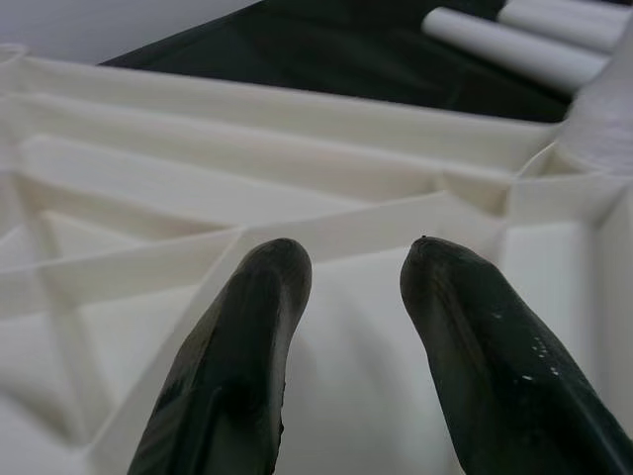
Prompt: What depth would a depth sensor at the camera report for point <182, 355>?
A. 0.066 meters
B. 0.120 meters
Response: A

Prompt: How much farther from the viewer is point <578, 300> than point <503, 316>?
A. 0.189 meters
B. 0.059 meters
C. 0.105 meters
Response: C

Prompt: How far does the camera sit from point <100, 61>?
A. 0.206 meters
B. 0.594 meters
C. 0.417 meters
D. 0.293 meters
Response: C

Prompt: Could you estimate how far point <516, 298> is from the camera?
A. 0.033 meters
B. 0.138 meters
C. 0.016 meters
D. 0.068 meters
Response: D

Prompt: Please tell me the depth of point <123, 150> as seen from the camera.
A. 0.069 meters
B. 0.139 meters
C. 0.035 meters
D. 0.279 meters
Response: D

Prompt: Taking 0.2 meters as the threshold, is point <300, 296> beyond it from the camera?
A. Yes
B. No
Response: B

